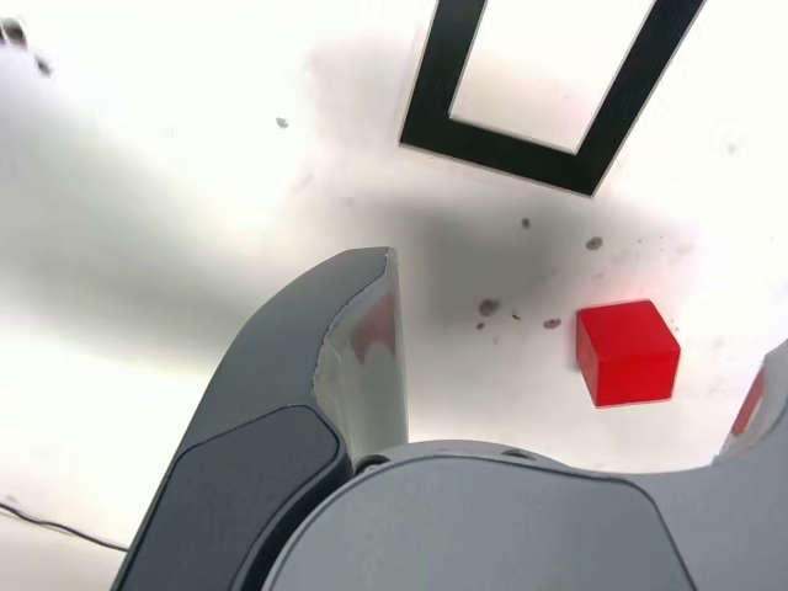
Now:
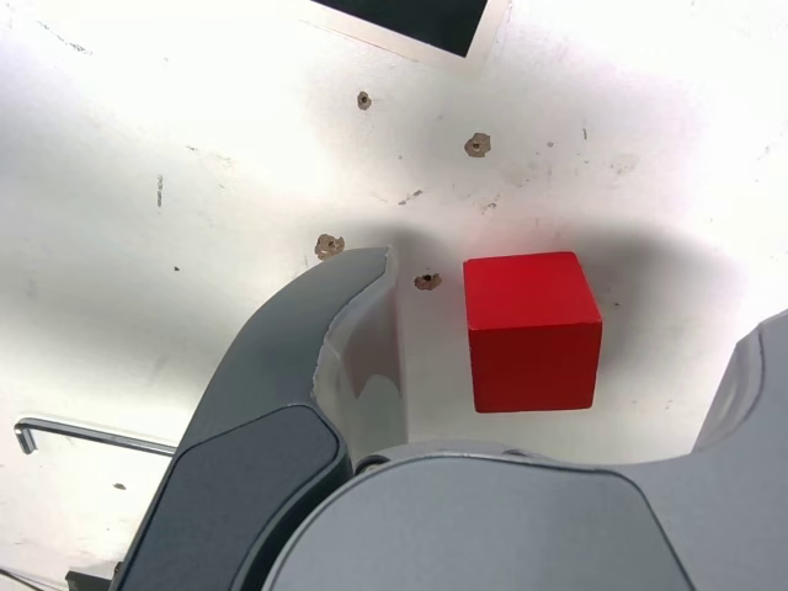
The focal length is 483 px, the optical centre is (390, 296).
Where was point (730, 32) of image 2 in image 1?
[747, 180]
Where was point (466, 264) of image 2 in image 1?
[579, 311]
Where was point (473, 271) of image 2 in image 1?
[586, 317]
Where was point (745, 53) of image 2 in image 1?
[756, 189]
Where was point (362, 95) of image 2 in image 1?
[524, 220]
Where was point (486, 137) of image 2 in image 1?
[600, 239]
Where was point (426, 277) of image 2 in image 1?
[551, 321]
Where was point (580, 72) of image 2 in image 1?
[660, 202]
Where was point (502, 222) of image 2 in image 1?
[606, 285]
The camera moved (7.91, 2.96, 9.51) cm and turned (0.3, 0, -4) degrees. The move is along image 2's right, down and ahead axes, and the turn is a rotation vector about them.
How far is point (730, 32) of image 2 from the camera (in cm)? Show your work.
Match in image 1: (747, 180)
Lens distortion: small
Without the rotation = (747, 180) rotated by (-0.3, 0, 4) degrees = (754, 208)
Disparity in y = 208 - 32 = 176 px
Pixels from centre = 208 - 296 = -88 px
Depth = (focal length * move down - pixels from centre * move ahead) / disparity = (483 * 2.96 - (-88) * 9.51) / 176 = (1429.68 - (-836.88)) / 176 = 2266.56 / 176 = 12.9 cm
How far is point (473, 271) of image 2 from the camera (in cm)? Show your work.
Match in image 1: (586, 317)
Lens distortion: small
Without the rotation = (586, 317) rotated by (-0.3, 0, 4) degrees = (584, 333)
Disparity in x = 584 - 473 = 111 px
Pixels from centre = 584 - 390 = 194 px
Depth = (focal length * move right - pixels from centre * move ahead) / disparity = (483 * 7.91 - 194 * 9.51) / 111 = (3820.53 - 1844.94) / 111 = 1975.59 / 111 = 17.8 cm
